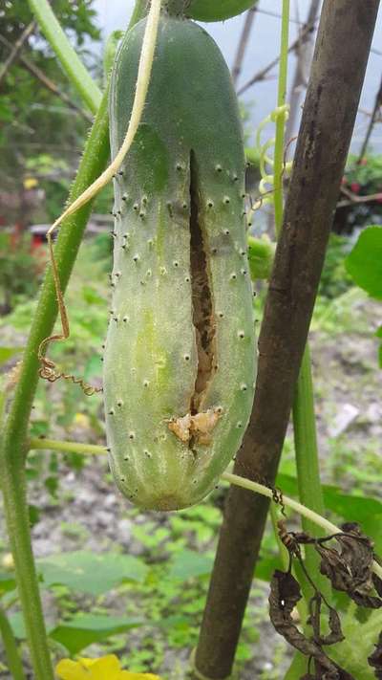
- Longest visible extent of the cucumber located at (177, 274)? A rough figure will do. Tell me briefly.
- Measured along its longest side, the cucumber located at (177, 274) is about 17cm.
- Width of the cucumber located at (177, 274) greater than 2.2cm? (yes/no)
- yes
- Guess how far the green leaf located at (91, 571) is from the lens. A rough figure will do. Tell me briefly.
- In this image, the depth of the green leaf located at (91, 571) is roughly 70cm.
- If I'm looking through this camera, how far away is the cucumber located at (177, 274)? A rough figure will do. Tell me briefly.
- From the viewpoint of this photo, the cucumber located at (177, 274) is 39cm away.
